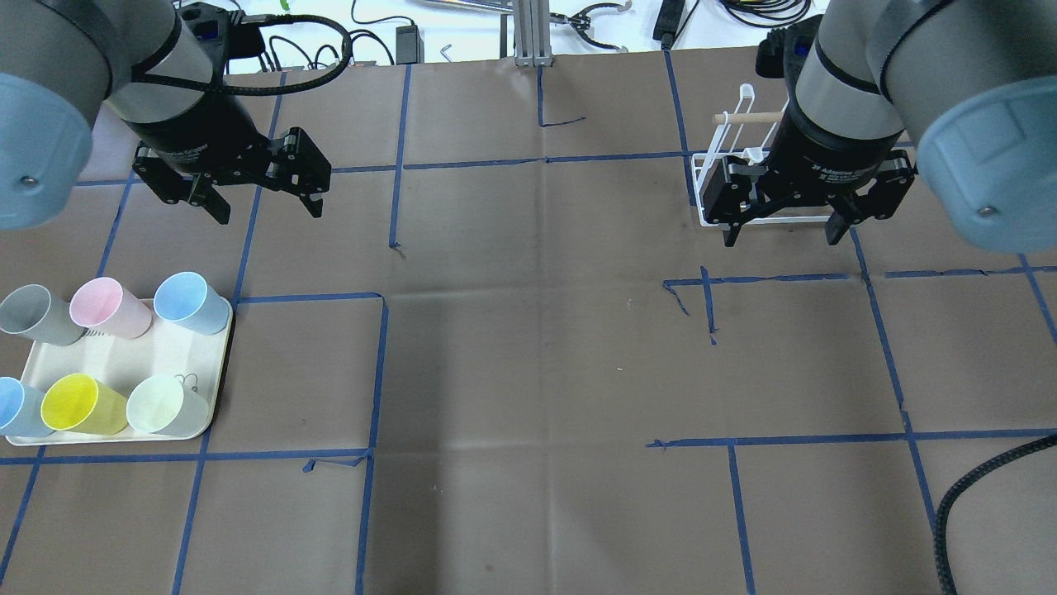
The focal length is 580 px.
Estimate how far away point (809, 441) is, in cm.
77.1
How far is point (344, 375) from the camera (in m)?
0.845
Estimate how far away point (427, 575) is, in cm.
72.8
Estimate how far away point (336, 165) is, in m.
1.002
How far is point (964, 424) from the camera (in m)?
0.770
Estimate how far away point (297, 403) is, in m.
0.829
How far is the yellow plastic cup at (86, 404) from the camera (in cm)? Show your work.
Opposite edges: (43, 397), (128, 410)
Real size ≈ 11.0 cm
Size in the image = √((128 − 43)² + (410 − 397)²) = 86 px
Depth = focal length × real size ÷ size in the image = 580 × 11.0 ÷ 86 = 74.2 cm
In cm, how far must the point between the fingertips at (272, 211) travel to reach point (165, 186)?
9.2
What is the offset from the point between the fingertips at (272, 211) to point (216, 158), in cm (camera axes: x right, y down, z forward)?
1.5, -2.1, -12.7
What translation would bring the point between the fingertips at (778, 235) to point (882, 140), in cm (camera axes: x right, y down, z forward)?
0.3, -4.6, -15.5
